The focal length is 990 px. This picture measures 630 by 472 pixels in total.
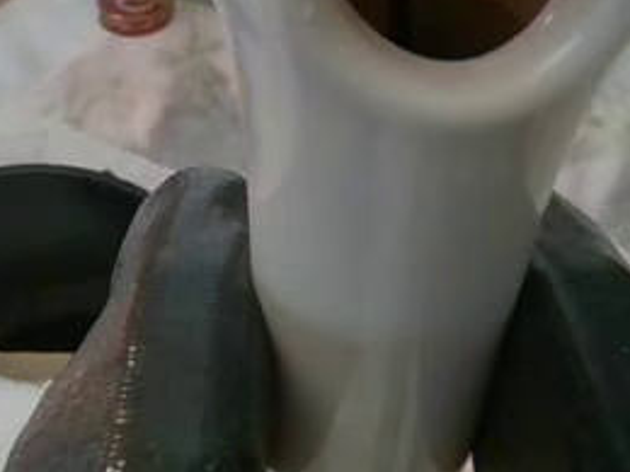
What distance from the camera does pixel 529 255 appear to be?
76 millimetres

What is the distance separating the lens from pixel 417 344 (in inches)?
2.87

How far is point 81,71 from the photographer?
1.262 m

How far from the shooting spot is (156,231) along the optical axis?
0.085 m

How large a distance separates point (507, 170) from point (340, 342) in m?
0.019

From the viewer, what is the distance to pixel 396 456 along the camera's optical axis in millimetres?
84

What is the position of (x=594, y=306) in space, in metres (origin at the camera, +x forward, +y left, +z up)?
(0.074, -0.021, -0.005)

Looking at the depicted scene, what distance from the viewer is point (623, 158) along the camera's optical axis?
46.44 inches

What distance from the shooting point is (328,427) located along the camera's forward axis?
0.080 m

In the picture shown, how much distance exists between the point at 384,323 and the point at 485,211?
1.2 cm

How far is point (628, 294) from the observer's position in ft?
0.252

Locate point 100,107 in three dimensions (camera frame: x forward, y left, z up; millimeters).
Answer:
(1215, 266, 160)

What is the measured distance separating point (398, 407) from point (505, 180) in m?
0.023

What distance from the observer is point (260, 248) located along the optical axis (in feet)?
0.240

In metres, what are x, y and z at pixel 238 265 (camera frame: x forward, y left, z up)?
(0.077, 0.006, -0.002)
